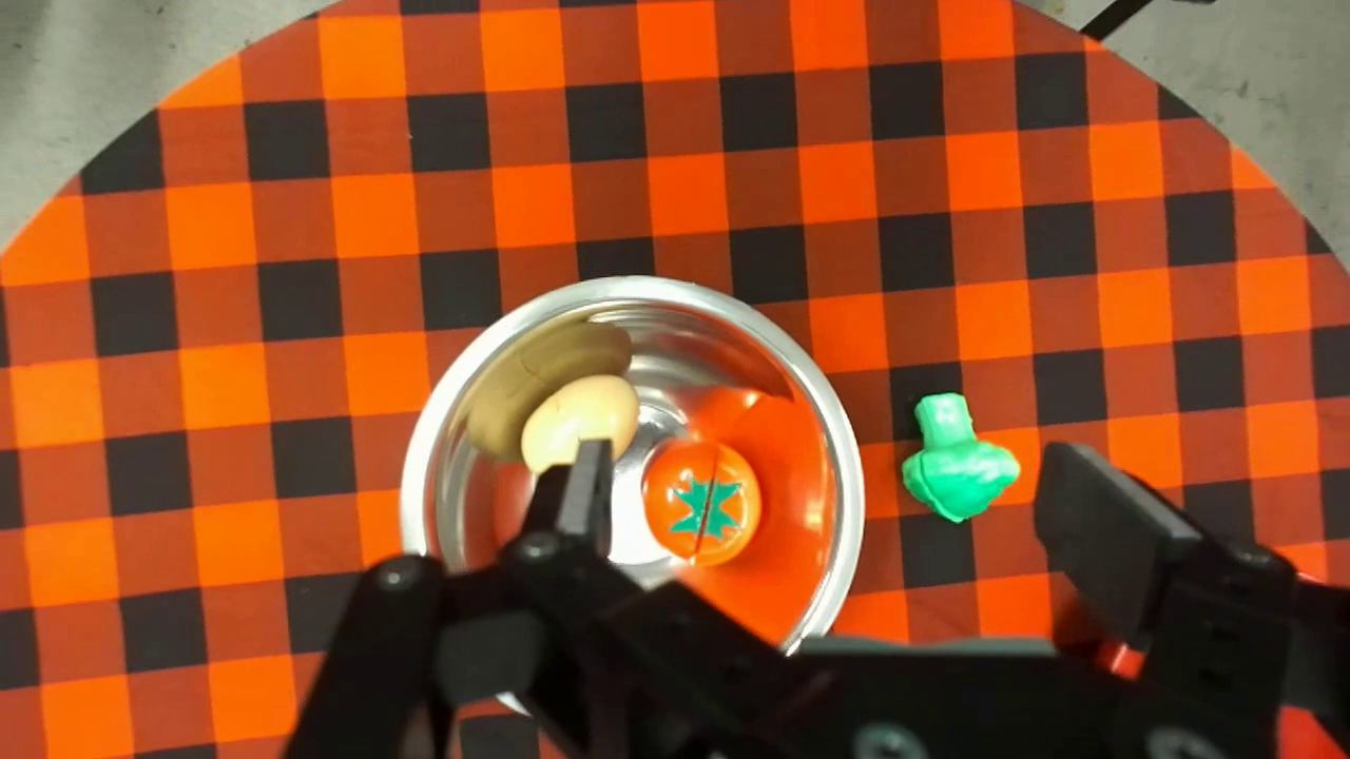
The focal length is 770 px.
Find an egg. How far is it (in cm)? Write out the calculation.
Location: (580, 414)
Opposite edges: (521, 439), (639, 410)
Size in pixels = sqrt((639 - 521)^2 + (439 - 410)^2) = 122 px
Actual size ≈ 6.2 cm
Depth = focal length * actual size / size in pixels = 770 * 6.2 / 122 = 39.1 cm
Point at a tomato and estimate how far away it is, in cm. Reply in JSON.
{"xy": [702, 505], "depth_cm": 37.5}
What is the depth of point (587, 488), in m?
0.134
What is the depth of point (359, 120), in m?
0.403
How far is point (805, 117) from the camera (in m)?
0.419
